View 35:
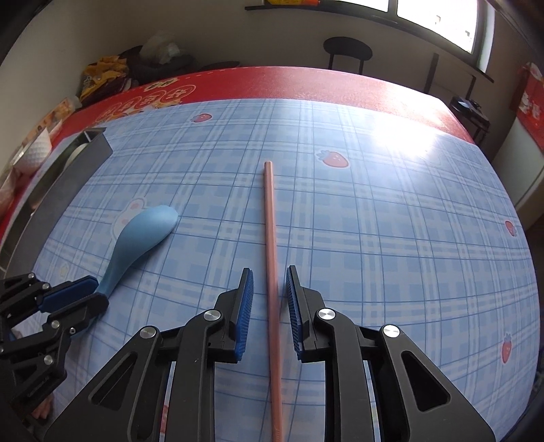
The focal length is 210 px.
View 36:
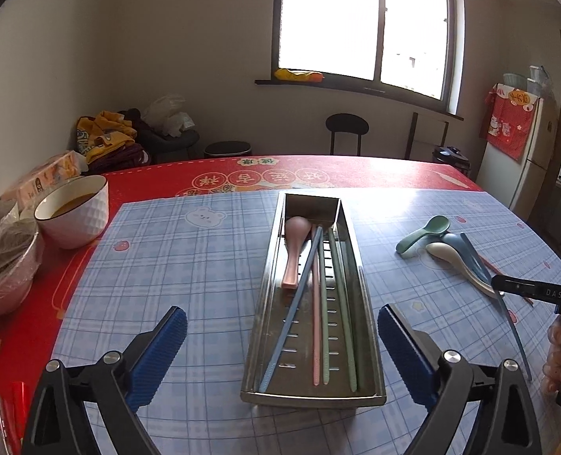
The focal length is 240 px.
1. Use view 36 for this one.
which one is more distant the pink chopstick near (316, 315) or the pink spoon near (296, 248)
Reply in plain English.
Out of the pink chopstick near (316, 315) and the pink spoon near (296, 248), the one further from the camera is the pink spoon.
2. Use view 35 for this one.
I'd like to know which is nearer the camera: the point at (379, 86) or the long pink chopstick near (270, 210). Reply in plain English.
Between the point at (379, 86) and the long pink chopstick near (270, 210), the one more in the foreground is the long pink chopstick near (270, 210).
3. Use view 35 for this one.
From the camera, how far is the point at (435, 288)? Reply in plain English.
The distance from the camera to the point at (435, 288) comes out to 0.113 m.
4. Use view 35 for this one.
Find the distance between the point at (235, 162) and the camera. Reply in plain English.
Relative to the camera, the point at (235, 162) sits at a depth of 0.188 m.
